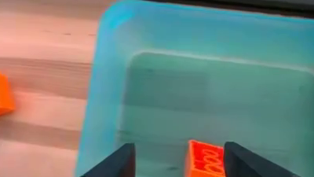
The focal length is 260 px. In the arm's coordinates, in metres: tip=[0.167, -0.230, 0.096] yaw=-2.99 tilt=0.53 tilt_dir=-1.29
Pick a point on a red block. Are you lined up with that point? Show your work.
Red block: at (207, 173)
Going straight down, the gripper lands at: (180, 152)
Error right in the image ~ 0.017 m
Error up in the image ~ -0.014 m
Image right, in the arm's axes = (cos(yaw), sin(yaw)) = (cos(-2.99), sin(-2.99)) = (-0.989, -0.151)
Image up, in the arm's axes = (-sin(yaw), cos(yaw)) = (0.151, -0.989)
Move = error right * image right + error up * image up = 0.017 * (-0.989, -0.151) + (-0.014) * (0.151, -0.989) = (-0.019, 0.011) m
New position = tip + move = (0.167, -0.230) + (-0.019, 0.011) = (0.148, -0.219) m
Distance to move = sqrt((-0.019)**2 + 0.011**2) = 0.022 m
Lined up (within 0.02 m)? 0.022 >= 0.02, so no
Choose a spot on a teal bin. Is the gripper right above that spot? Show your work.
Teal bin: at (232, 60)
Going straight down, the gripper lands at: (180, 152)
Error right in the image ~ 0.047 m
Error up in the image ~ 0.080 m
Image right, in the arm's axes = (cos(yaw), sin(yaw)) = (cos(-2.99), sin(-2.99)) = (-0.989, -0.151)
Image up, in the arm's axes = (-sin(yaw), cos(yaw)) = (0.151, -0.989)
Move = error right * image right + error up * image up = 0.047 * (-0.989, -0.151) + 0.080 * (0.151, -0.989) = (-0.034, -0.086) m
New position = tip + move = (0.167, -0.230) + (-0.034, -0.086) = (0.133, -0.316) m
Distance to move = sqrt((-0.034)**2 + (-0.086)**2) = 0.092 m
Lined up (within 0.02 m)? 0.092 >= 0.02, so no
